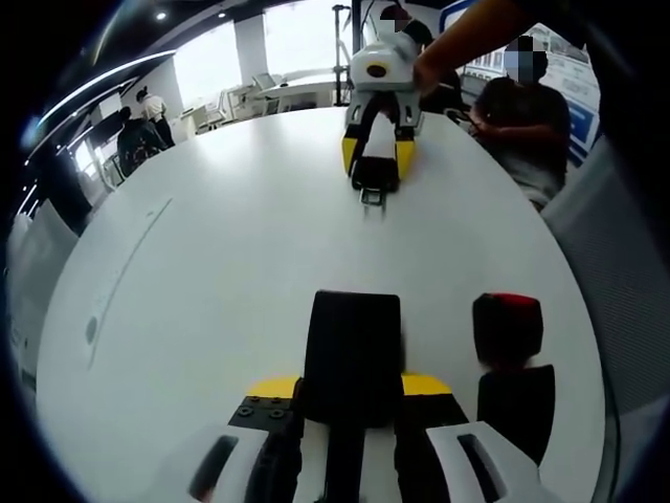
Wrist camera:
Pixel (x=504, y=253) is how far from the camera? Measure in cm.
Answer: 18.4
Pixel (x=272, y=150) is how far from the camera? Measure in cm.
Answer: 33.0
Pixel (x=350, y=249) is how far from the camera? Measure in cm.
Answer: 18.9
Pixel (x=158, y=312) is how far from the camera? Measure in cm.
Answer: 15.2
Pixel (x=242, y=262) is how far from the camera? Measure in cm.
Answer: 18.5
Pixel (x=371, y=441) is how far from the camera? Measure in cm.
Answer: 10.2
